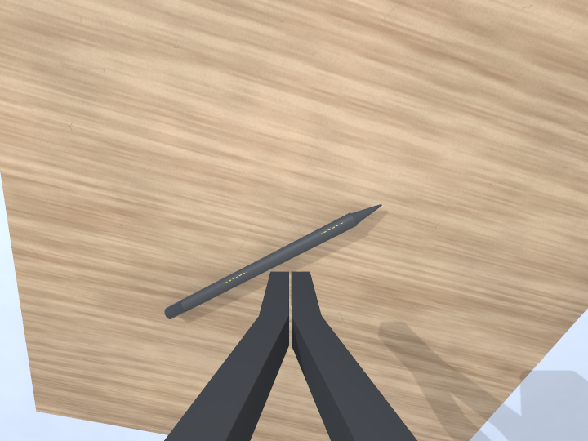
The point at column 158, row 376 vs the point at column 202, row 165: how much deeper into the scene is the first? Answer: 64 millimeters
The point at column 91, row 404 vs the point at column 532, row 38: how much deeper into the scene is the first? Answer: 102 millimeters
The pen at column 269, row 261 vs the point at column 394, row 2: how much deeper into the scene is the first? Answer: 42 millimeters
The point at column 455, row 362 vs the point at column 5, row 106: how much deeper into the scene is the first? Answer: 63 millimeters
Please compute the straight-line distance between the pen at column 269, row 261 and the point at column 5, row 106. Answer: 151 millimeters
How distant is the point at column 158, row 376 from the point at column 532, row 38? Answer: 299 millimeters
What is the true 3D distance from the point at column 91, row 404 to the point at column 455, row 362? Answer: 285 millimeters
